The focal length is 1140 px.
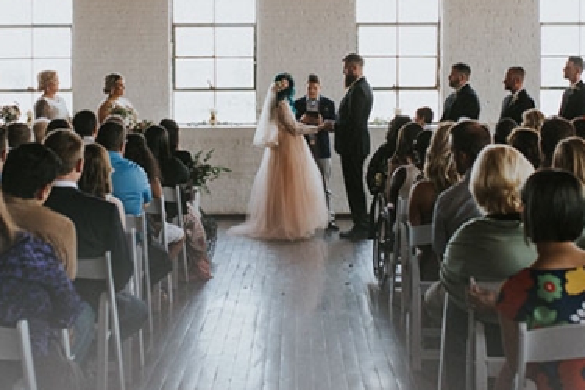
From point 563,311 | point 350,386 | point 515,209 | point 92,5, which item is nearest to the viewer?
point 563,311

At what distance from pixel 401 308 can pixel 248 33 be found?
6672 millimetres

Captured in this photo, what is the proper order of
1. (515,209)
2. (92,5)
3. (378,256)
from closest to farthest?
1. (515,209)
2. (378,256)
3. (92,5)

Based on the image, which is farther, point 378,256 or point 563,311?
point 378,256

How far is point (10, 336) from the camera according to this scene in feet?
10.2

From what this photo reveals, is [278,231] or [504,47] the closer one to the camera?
[278,231]

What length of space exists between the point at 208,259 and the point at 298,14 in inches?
191

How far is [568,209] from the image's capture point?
336cm

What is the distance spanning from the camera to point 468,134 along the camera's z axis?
5.66 metres

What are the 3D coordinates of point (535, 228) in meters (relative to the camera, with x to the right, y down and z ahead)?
(0.72, 0.10, 3.40)

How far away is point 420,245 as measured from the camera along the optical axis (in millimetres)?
5928

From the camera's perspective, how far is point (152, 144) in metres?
8.21

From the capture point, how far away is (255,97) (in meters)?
13.1

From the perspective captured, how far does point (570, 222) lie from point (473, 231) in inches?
35.1

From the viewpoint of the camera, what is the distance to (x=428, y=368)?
5.81 meters

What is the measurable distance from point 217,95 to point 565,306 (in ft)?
33.1

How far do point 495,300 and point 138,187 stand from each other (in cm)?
352

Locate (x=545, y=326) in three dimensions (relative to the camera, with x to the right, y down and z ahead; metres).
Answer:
(0.72, 0.37, 3.27)

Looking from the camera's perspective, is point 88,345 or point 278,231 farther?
point 278,231

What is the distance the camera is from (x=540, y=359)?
2995 mm

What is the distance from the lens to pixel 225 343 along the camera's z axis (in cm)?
643

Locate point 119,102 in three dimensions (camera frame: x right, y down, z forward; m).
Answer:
(-1.56, -0.84, 10.25)

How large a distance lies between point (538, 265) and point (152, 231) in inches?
169
